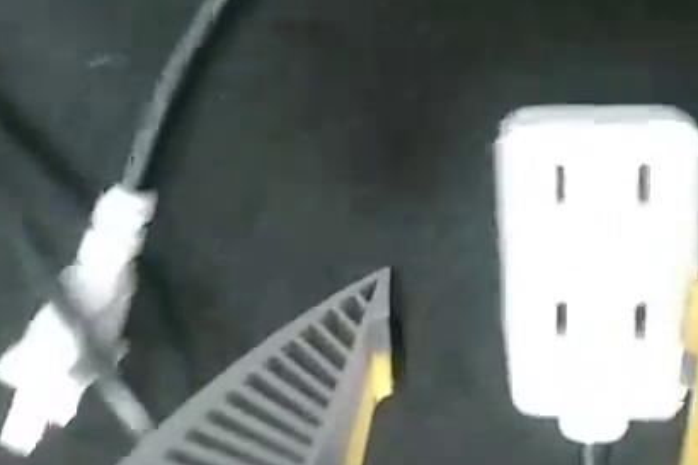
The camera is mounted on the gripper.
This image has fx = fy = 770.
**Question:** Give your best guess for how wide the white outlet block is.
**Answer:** Approx. 29 mm

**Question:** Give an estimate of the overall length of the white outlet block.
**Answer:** Approx. 55 mm

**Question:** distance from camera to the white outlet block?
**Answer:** Approx. 118 mm

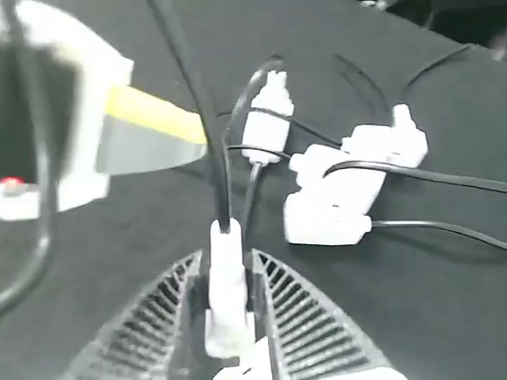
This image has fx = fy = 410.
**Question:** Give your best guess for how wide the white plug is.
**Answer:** Approx. 12 mm

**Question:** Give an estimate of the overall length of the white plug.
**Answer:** Approx. 44 mm

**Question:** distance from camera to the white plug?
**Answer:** Approx. 125 mm

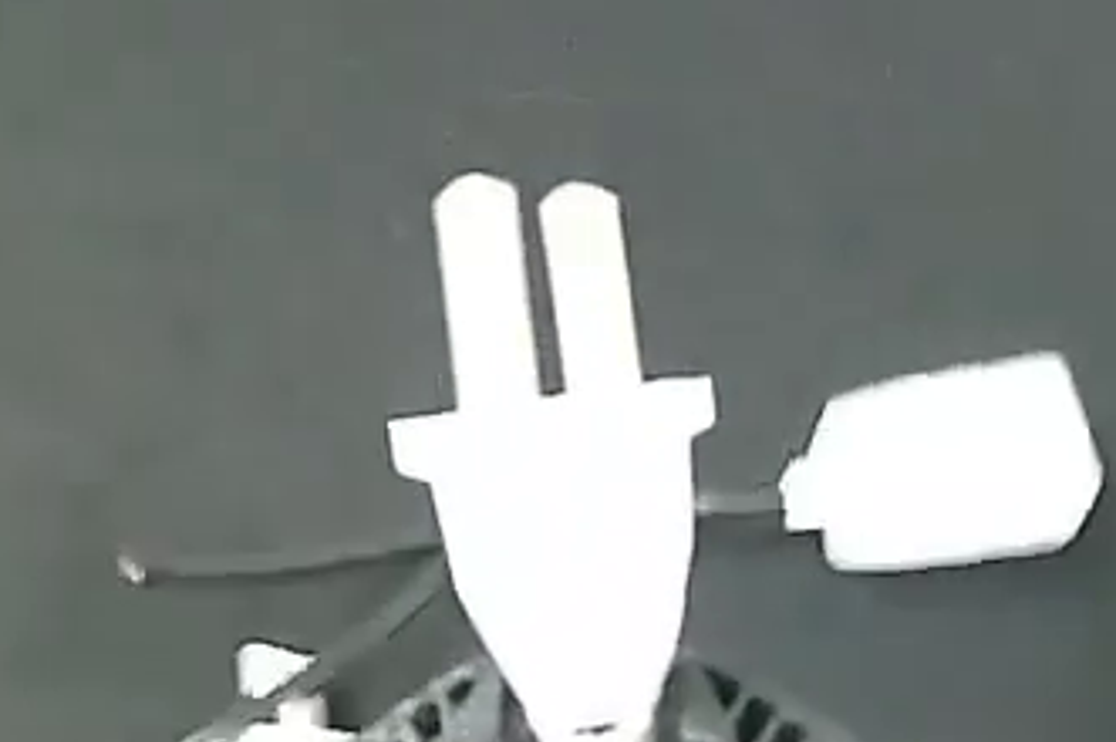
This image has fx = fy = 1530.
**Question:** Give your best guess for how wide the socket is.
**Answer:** Approx. 37 mm

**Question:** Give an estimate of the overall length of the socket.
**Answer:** Approx. 60 mm

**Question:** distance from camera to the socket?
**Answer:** Approx. 285 mm

